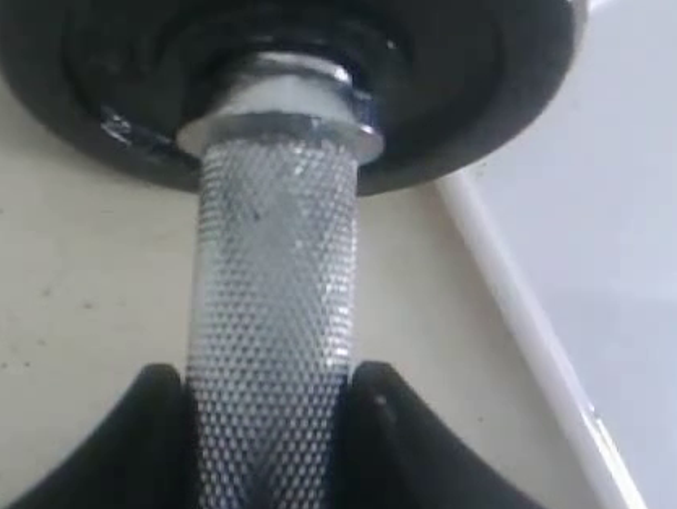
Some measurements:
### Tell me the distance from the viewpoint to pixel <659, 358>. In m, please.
about 0.24 metres

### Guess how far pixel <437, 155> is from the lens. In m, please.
about 0.14 metres

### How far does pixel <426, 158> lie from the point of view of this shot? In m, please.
about 0.14 metres

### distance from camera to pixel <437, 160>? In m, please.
about 0.14 metres

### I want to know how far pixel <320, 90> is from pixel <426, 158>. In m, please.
about 0.04 metres

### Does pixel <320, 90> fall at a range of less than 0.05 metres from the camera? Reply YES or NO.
NO

